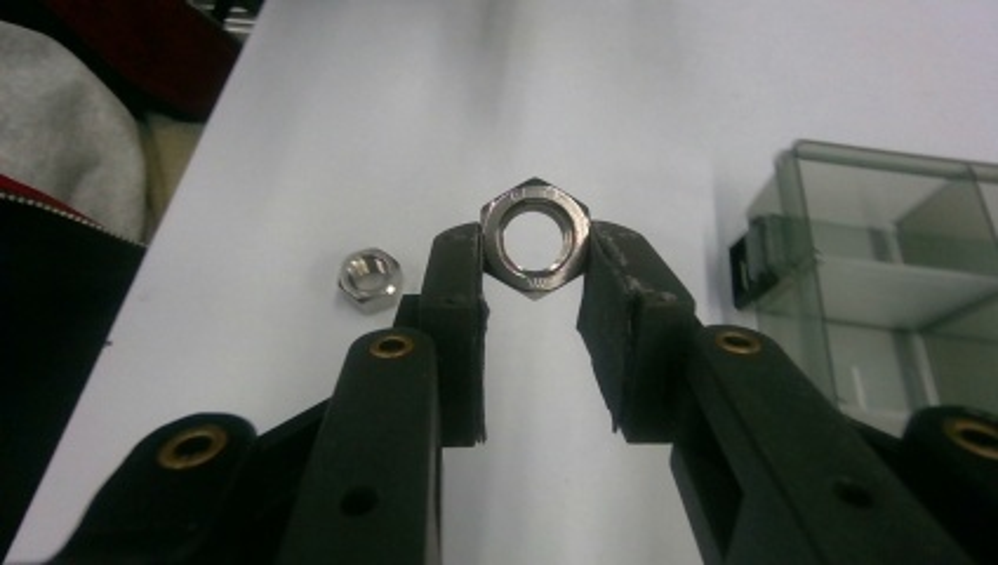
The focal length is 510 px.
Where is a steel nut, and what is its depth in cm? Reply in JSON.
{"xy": [368, 271], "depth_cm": 18.8}
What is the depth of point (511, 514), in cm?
16.1
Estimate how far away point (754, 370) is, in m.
0.067
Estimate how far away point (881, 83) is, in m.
0.262
